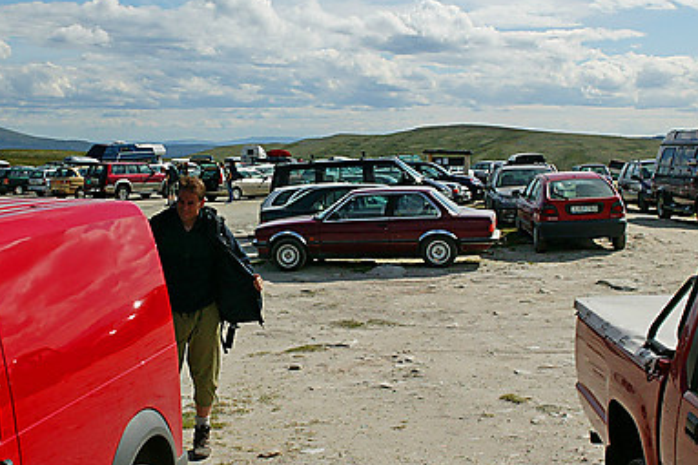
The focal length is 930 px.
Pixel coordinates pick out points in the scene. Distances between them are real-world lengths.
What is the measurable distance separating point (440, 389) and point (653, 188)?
22.5 metres

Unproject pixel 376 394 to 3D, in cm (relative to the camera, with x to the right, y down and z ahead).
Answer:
(23, 149, 868)

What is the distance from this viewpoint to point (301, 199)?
19515 mm

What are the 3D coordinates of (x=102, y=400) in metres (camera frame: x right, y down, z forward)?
(-1.09, 0.74, 4.02)

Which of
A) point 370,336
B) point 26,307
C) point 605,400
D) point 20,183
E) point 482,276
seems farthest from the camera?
point 20,183

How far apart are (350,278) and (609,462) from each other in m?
12.7

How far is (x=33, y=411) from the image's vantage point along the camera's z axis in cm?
340

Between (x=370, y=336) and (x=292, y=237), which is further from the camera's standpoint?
(x=292, y=237)

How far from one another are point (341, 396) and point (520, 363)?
221 centimetres

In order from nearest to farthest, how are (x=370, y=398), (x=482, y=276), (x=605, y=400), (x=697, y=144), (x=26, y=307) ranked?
(x=26, y=307) → (x=605, y=400) → (x=370, y=398) → (x=482, y=276) → (x=697, y=144)

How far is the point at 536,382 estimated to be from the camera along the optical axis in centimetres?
906

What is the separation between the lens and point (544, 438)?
724 centimetres

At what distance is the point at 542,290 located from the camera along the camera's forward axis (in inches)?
609

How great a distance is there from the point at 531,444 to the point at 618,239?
47.3 feet

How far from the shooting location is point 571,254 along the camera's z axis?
20.5m

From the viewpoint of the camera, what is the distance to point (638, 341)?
474 cm

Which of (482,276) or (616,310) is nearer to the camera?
(616,310)

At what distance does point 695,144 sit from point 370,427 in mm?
22143

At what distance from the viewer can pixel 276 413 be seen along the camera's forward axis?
318 inches

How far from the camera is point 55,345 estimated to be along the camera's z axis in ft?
11.9

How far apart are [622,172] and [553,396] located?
30.1 meters

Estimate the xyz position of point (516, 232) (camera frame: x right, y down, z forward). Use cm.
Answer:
(412, -1, 2417)

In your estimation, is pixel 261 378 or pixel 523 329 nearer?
pixel 261 378
